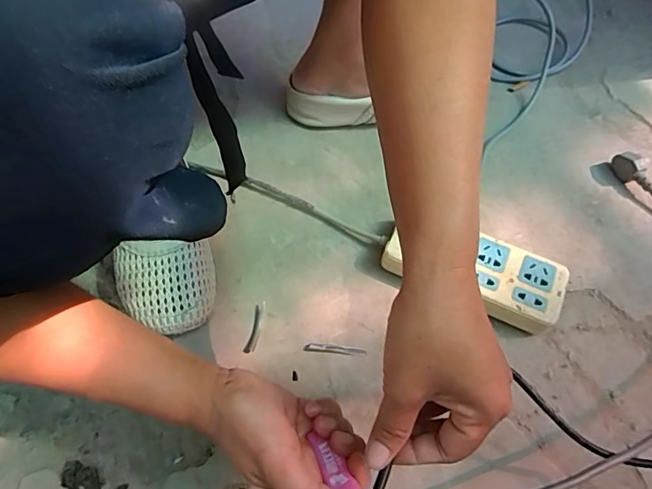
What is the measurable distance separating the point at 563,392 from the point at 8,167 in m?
0.506

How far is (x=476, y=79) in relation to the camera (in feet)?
0.877

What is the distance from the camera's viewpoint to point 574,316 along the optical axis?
505 mm

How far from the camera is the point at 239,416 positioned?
0.930ft

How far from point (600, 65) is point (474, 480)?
61.7 centimetres

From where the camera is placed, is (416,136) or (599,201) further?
(599,201)

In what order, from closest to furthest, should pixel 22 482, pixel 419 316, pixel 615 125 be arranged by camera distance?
pixel 419 316 → pixel 22 482 → pixel 615 125

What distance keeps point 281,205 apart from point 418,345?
342 millimetres

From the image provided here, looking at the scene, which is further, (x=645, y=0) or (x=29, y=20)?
(x=645, y=0)

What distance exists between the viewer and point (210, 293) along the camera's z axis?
0.486 m

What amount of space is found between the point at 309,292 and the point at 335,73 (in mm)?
265

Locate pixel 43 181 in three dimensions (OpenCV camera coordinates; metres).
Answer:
(-0.089, -0.020, 0.138)

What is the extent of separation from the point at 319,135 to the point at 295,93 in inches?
2.49

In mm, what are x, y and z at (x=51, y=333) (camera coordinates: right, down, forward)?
(-179, 58, 284)

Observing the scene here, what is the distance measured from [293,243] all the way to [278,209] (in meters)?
0.052

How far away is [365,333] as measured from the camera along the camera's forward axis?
48.4 centimetres

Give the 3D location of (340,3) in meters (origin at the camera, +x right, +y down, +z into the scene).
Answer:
(0.014, -0.258, 0.494)

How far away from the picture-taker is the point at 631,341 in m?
0.495

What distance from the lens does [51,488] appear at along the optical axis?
41.3 cm

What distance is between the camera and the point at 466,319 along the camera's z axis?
0.833 ft

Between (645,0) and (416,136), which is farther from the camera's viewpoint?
(645,0)

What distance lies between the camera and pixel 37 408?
1.461 ft

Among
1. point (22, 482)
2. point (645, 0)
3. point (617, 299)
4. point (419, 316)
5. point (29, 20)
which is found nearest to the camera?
point (29, 20)
